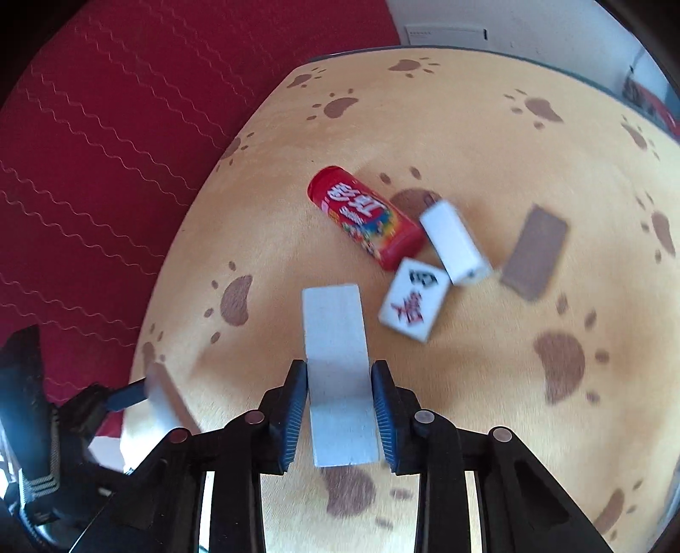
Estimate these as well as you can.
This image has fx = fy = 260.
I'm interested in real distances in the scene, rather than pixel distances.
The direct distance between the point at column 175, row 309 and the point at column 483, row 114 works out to 14.3 inches.
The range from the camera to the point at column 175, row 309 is 9.4 inches.
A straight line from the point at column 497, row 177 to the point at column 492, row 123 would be 2.7 inches long.
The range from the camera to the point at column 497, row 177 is 6.0 inches.
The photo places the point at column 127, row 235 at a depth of 8.9 inches.
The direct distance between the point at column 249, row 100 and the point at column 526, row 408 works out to 19.5 inches.
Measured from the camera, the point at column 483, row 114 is 6.6 inches away.
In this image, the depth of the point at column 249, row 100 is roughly 12.1 inches.
